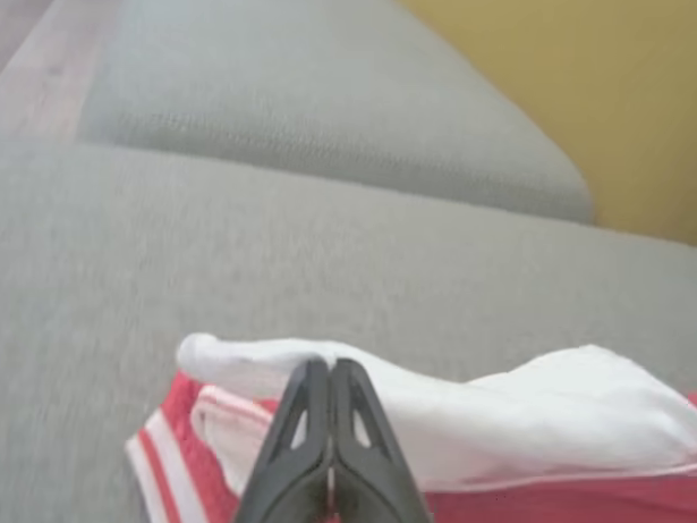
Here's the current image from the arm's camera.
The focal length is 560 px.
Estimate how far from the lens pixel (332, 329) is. about 23.2 centimetres
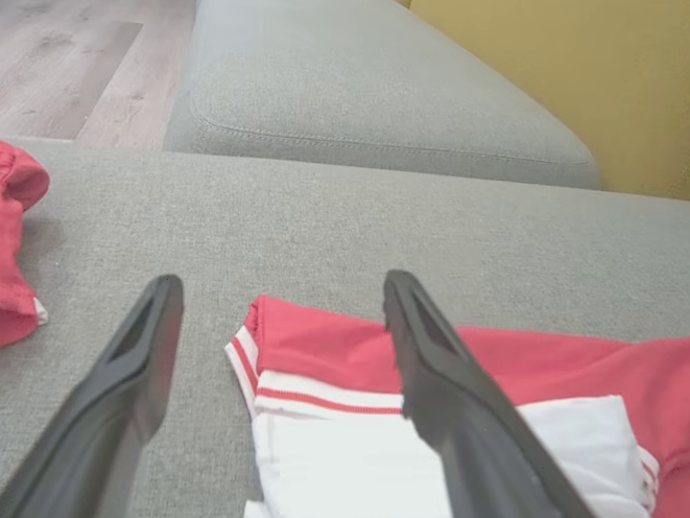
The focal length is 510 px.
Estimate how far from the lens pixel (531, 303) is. about 30.9 centimetres
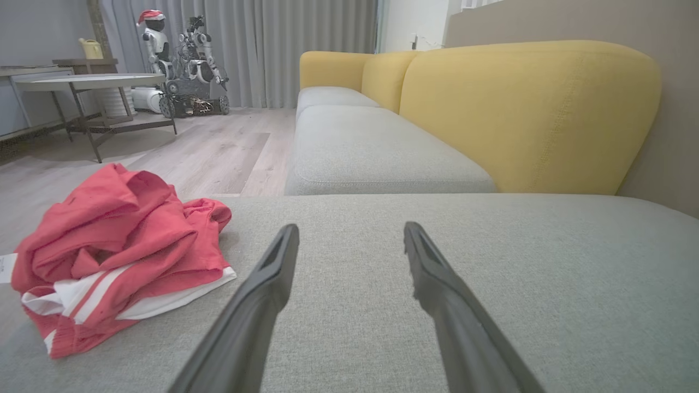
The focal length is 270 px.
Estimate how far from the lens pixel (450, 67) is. about 103.7 centimetres
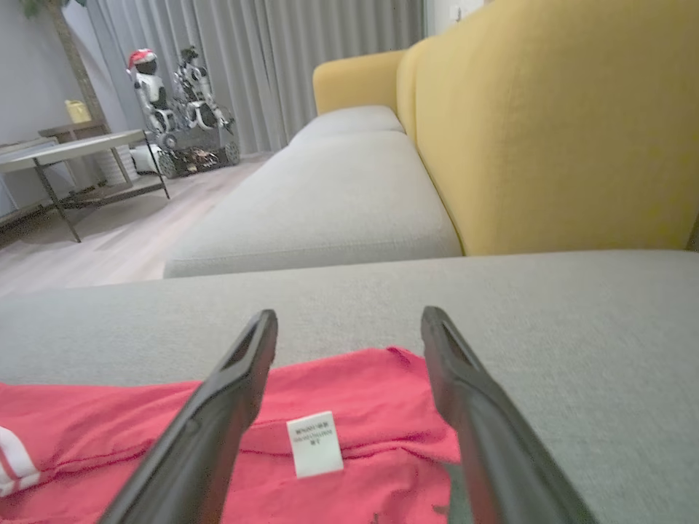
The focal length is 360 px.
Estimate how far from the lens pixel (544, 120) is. about 46.0 centimetres
